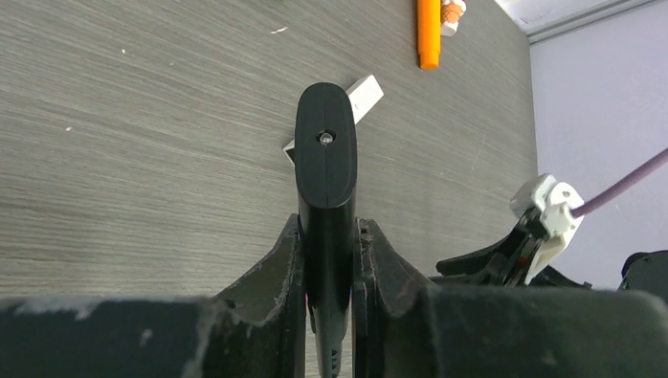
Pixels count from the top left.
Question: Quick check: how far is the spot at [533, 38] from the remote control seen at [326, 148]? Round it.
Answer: 41 inches

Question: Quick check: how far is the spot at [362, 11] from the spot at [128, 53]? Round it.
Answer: 12 inches

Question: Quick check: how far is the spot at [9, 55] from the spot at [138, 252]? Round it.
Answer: 6 inches

